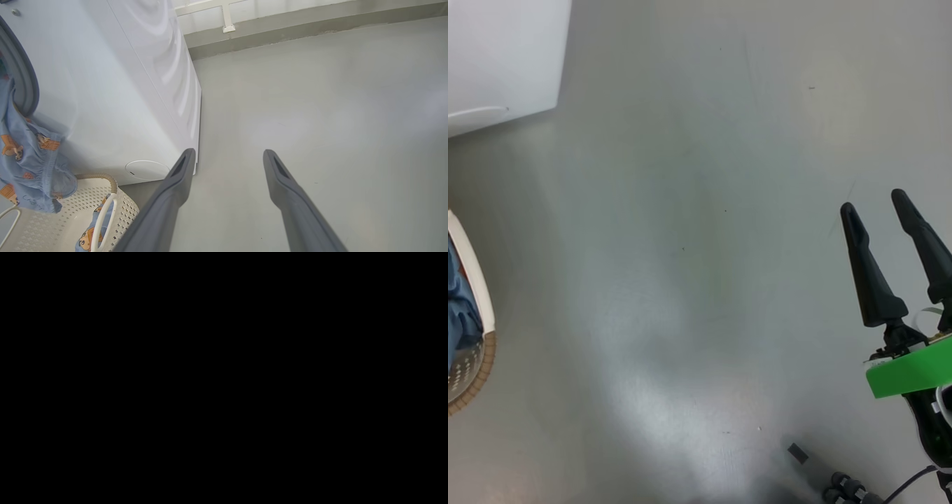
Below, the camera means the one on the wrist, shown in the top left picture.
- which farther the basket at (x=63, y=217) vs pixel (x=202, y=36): pixel (x=202, y=36)
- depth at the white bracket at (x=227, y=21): 38.7 in
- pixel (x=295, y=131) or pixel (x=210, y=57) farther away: pixel (x=210, y=57)
